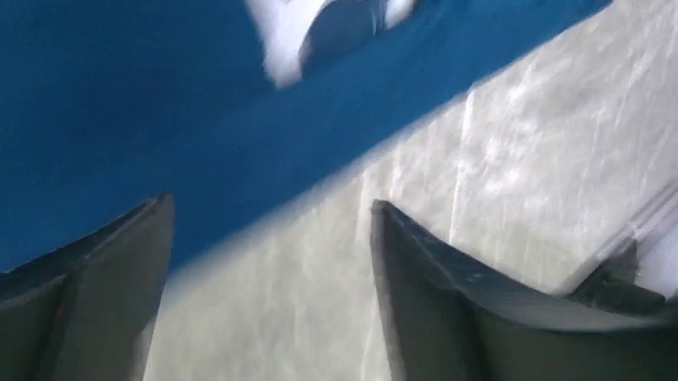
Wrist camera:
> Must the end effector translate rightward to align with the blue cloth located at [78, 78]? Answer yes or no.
No.
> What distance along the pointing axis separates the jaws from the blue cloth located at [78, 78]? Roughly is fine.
Estimated 9cm.
